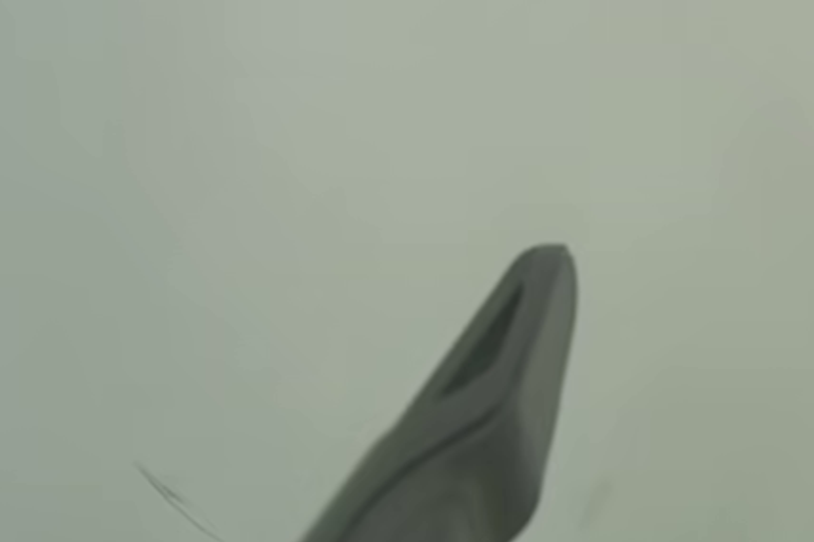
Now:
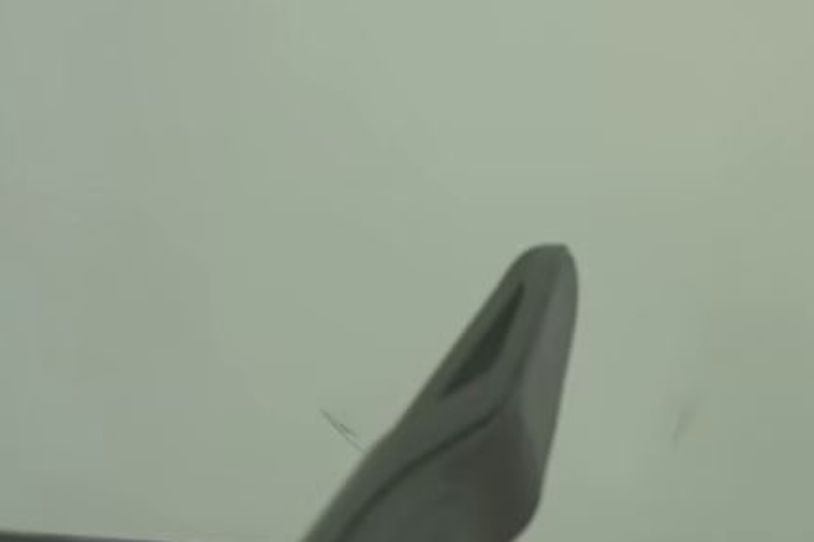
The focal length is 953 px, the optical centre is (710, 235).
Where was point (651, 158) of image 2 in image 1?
[562, 167]
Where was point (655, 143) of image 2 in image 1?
[568, 146]
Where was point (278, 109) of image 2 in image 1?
[72, 81]
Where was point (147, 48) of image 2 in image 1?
out of view
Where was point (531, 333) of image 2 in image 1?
on the gripper
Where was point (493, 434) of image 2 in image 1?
on the gripper
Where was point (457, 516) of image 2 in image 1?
on the gripper
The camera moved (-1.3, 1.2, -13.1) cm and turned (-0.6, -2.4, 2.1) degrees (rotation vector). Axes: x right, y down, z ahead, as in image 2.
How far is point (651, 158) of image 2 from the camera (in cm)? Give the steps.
Match in image 1: (562, 167)
Lens distortion: small
With the camera's turn undone = (562, 167) rotated by (0.6, 2.4, -2.1) degrees = (600, 162)
Shift in x = 600 − 651 = -51 px
Pixels from centre = 600 − 710 = -110 px
Depth = (focal length × move right − pixels from centre × move ahead) / shift = (953 × (-1.3) − (-110) × (-13.1)) / (-51) = (-1238.9 − 1441) / (-51) = -2679.9 / (-51) = 52.5 cm
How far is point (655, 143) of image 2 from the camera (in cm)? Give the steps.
Match in image 1: (568, 146)
Lens distortion: small
With the camera's turn undone = (568, 146) rotated by (0.6, 2.4, -2.1) degrees = (605, 141)
Shift in x = 605 − 655 = -50 px
Pixels from centre = 605 − 710 = -105 px
Depth = (focal length × move right − pixels from centre × move ahead) / shift = (953 × (-1.3) − (-105) × (-13.1)) / (-50) = (-1238.9 − 1375.5) / (-50) = -2614.4 / (-50) = 52.3 cm
